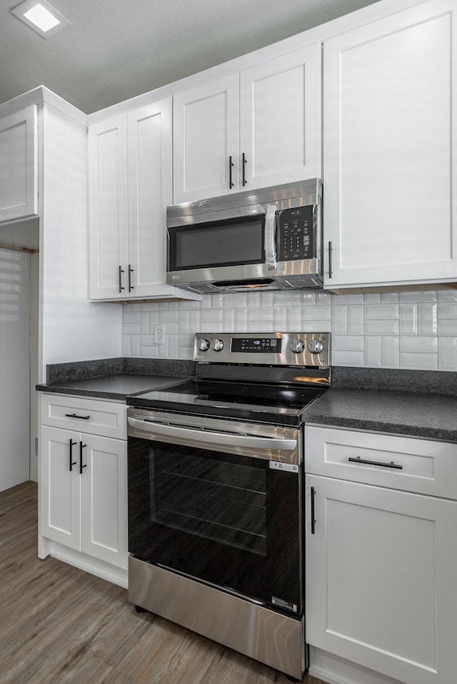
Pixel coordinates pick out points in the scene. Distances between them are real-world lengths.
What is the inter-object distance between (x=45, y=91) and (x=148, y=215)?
0.84m

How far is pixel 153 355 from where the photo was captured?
2543mm

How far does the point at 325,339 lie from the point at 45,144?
5.98 feet

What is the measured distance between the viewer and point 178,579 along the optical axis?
166 centimetres

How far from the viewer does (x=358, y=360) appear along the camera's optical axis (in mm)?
1929

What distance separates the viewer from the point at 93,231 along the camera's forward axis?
2.33 meters

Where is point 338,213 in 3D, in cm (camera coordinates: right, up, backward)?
(46, 55, -165)

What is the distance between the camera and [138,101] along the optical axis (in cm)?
211

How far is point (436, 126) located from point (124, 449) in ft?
6.14

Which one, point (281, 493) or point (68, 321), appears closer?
point (281, 493)

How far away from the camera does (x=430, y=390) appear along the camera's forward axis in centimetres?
178

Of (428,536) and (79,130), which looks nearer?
(428,536)

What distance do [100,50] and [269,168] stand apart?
1149mm

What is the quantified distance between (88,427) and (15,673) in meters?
0.93

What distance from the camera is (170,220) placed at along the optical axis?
198 cm

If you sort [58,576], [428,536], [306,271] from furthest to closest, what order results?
[58,576] → [306,271] → [428,536]

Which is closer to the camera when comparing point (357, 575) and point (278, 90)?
point (357, 575)

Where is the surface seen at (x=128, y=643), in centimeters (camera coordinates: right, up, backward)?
(-40, -120, -162)

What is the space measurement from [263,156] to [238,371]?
1.08 meters

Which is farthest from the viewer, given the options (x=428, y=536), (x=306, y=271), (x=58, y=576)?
(x=58, y=576)

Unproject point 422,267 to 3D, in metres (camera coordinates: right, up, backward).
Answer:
(0.74, 0.29, -1.51)

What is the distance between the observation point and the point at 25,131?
2.11 meters

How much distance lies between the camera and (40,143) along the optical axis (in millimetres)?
2085
